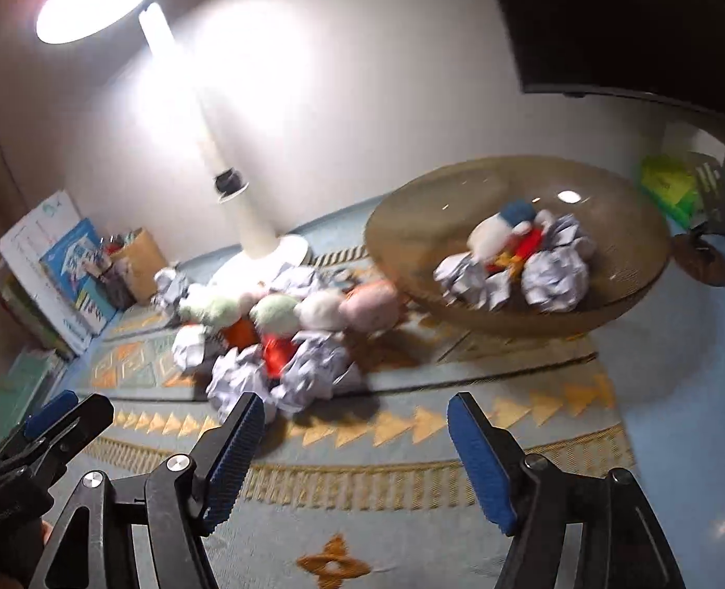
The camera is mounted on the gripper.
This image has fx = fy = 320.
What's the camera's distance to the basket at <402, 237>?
31.6 centimeters
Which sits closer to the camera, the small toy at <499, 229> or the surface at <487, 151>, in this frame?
the small toy at <499, 229>
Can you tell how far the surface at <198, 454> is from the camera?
7.1 centimeters
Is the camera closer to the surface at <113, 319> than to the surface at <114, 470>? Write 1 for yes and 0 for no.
0
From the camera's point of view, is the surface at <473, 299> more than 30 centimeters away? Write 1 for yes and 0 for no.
0
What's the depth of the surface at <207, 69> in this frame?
33.0 centimeters
